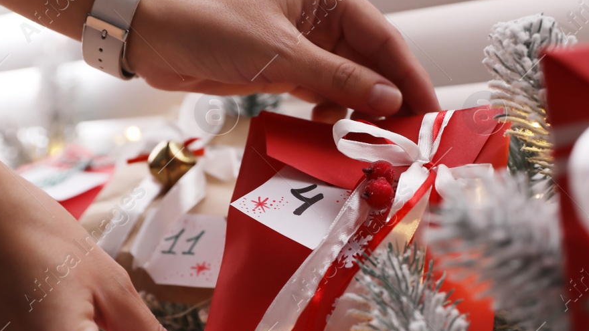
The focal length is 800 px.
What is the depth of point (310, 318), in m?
0.359
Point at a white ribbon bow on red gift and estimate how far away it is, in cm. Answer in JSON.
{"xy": [350, 245], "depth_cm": 37.1}
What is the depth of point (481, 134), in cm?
38.7
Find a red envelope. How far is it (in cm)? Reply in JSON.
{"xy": [284, 254], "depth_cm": 37.6}
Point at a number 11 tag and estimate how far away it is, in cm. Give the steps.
Location: (189, 252)
Edges: (157, 283), (225, 218)
Apparent span = sqrt((225 - 157)^2 + (283 - 218)^2) = 94 px
True span ≈ 5.1 cm
Distance from the camera = focal length * true span / apparent span = 800 * 5.1 / 94 = 43.4 cm
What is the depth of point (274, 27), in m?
0.439
